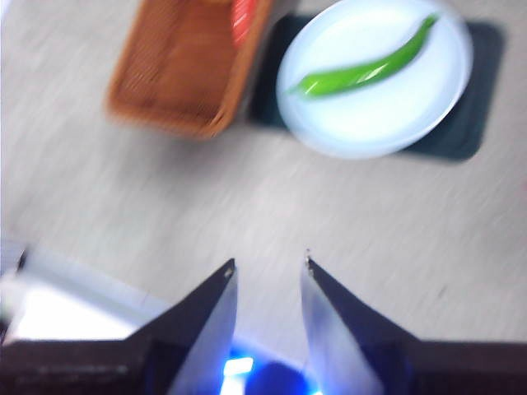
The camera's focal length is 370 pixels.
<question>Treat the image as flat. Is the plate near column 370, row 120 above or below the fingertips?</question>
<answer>above</answer>
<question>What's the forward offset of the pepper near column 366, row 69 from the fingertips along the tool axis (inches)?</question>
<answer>12.8 inches</answer>
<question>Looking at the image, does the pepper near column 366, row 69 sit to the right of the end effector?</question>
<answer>yes</answer>
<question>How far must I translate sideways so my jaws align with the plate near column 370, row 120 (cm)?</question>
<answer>11.4 centimeters right</answer>
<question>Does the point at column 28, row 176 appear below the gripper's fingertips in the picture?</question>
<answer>no</answer>
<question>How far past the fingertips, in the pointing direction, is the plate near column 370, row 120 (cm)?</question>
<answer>31.9 centimeters</answer>
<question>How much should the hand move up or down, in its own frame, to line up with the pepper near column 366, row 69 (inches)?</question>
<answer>2.1 inches up</answer>
